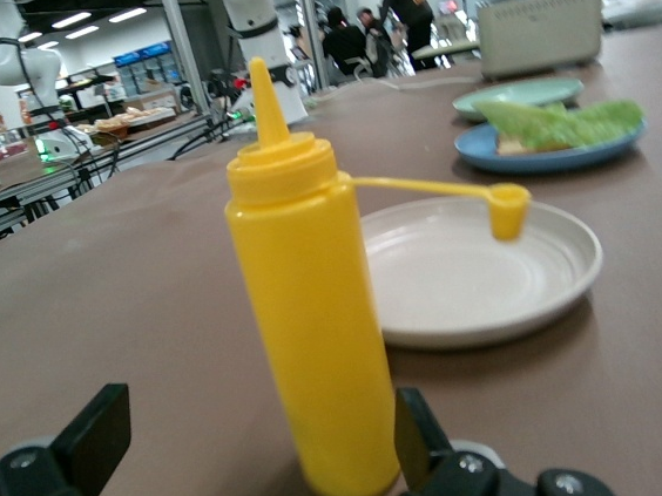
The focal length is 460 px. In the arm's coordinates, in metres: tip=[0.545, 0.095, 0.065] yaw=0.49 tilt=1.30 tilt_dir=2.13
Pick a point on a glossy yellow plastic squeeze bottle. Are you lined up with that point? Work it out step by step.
Glossy yellow plastic squeeze bottle: at (291, 211)
Going straight down, the gripper lands: below the image
Offset right in the image ≈ 0.026 m
Offset up in the image ≈ 0.001 m
Image right, in the arm's axes = (cos(yaw), sin(yaw)) = (cos(0.49), sin(0.49)) = (0.882, 0.471)
Image up, in the arm's axes = (-sin(yaw), cos(yaw)) = (-0.471, 0.882)
Move = offset right · image right + offset up · image up = 0.026 · (0.882, 0.471) + 0.001 · (-0.471, 0.882) = (0.022, 0.013) m
New position = tip + move = (0.545, 0.095) + (0.022, 0.013) = (0.567, 0.108) m
Distance to move = √(0.022² + 0.013²) = 0.026 m
Lined up (within 0.02 m)? 0.026 ≥ 0.02, so no
